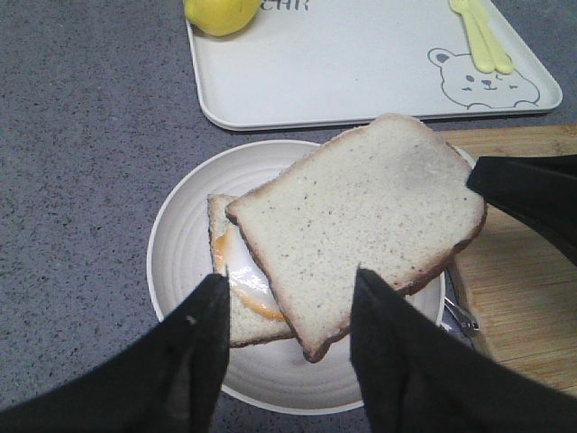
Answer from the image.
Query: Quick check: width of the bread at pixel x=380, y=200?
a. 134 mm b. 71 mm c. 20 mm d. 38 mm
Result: a
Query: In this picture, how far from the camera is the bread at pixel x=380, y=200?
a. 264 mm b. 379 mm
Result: a
